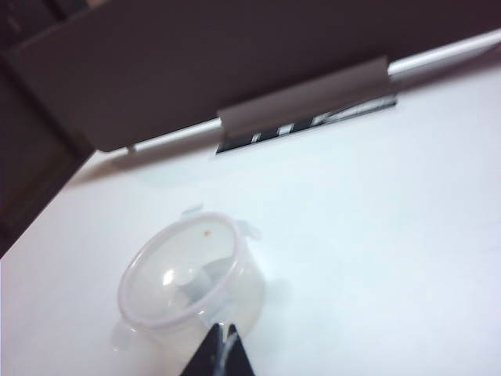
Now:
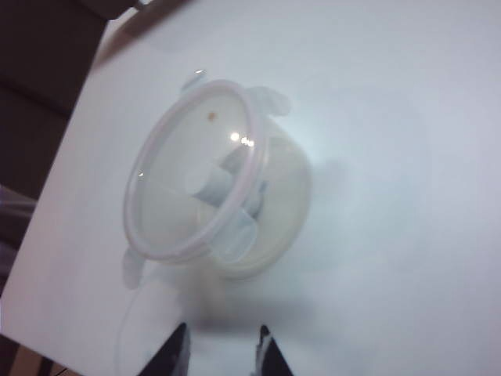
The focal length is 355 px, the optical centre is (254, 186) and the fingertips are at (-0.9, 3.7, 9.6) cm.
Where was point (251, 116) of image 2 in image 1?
[238, 237]
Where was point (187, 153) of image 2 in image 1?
[180, 256]
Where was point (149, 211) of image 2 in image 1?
[138, 294]
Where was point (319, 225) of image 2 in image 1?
[269, 322]
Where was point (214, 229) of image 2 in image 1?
[200, 309]
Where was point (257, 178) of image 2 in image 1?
[235, 279]
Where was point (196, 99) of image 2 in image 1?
[195, 220]
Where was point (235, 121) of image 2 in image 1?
[224, 239]
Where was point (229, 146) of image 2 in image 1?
[215, 255]
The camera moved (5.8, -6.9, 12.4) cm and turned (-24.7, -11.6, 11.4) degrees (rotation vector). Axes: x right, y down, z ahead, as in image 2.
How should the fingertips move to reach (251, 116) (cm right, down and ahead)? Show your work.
In image 1: (238, 237)
Lens distortion: small
Without the rotation = (238, 237) rotated by (24.7, 11.6, -11.4) degrees = (307, 76)
Parallax in x = 307 − 251 = 56 px
Pixels from centre = 307 − 254 = 53 px
Depth = (focal length × move right − pixels from centre × move ahead) ÷ parallax = (355 × 5.8 − 53 × 12.4) ÷ 56 = (2059 − 657.2) ÷ 56 = 1401.8 ÷ 56 = 25.0 cm
Right of the camera = (x − centre x) × depth ÷ focal length = (251 − 254) × 25.0 ÷ 355 = -0.2 cm
Down from the camera = (y − centre y) × depth ÷ focal length = (116 − 186) × 25.0 ÷ 355 = -4.9 cm
From the fingertips = (right, down, depth) − fingertips = (-0.2, -4.9, 25.0) − (-0.9, 3.7, 9.6) = (0.7, -8.6, 15.4) cm
If I closed now, would that point be between the fingertips? no
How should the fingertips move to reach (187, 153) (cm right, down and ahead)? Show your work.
In image 1: (180, 256)
Lens distortion: small
Without the rotation = (180, 256) rotated by (24.7, 11.6, -11.4) degrees = (253, 107)
Parallax in x = 253 − 187 = 66 px
Pixels from centre = 253 − 254 = -1 px
Depth = (focal length × move right − pixels from centre × move ahead) ÷ parallax = (355 × 5.8 − (-1) × 12.4) ÷ 66 = (2059 − (-12.4)) ÷ 66 = 2071.4 ÷ 66 = 31.4 cm
Right of the camera = (x − centre x) × depth ÷ focal length = (187 − 254) × 31.4 ÷ 355 = -5.9 cm
Down from the camera = (y − centre y) × depth ÷ focal length = (153 − 186) × 31.4 ÷ 355 = -2.9 cm
From the fingertips = (right, down, depth) − fingertips = (-5.9, -2.9, 31.4) − (-0.9, 3.7, 9.6) = (-5.0, -6.6, 21.8) cm
If I closed now, would that point be between the fingertips? no
